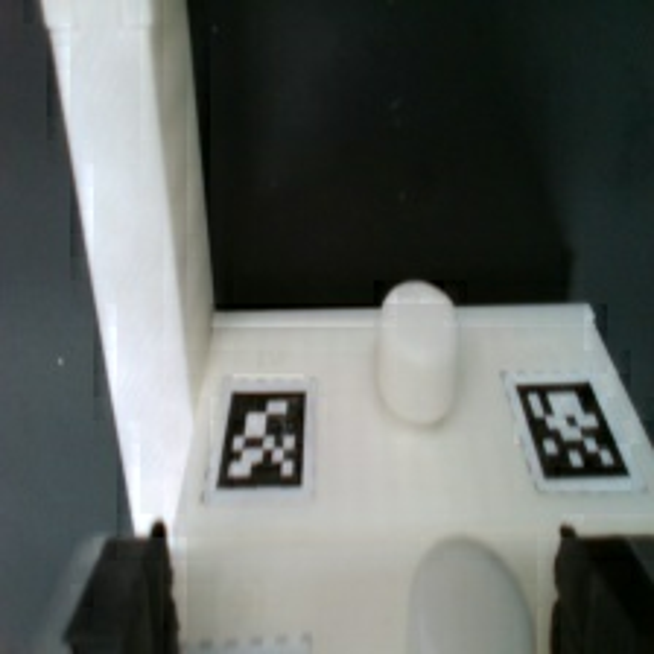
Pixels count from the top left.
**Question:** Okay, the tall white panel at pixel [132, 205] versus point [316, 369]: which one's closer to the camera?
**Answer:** The tall white panel at pixel [132, 205]

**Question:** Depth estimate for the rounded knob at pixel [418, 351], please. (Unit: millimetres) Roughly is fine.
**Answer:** 112 mm

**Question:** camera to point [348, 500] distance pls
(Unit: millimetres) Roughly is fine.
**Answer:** 108 mm

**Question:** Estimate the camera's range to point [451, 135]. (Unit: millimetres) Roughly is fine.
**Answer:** 126 mm

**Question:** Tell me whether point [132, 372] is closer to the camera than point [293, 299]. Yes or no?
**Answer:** Yes

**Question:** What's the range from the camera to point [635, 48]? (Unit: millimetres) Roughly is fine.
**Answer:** 120 mm

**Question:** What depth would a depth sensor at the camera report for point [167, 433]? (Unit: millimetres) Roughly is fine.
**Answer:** 117 mm

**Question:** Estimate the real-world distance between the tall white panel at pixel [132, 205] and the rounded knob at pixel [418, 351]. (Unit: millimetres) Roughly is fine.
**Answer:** 68 mm

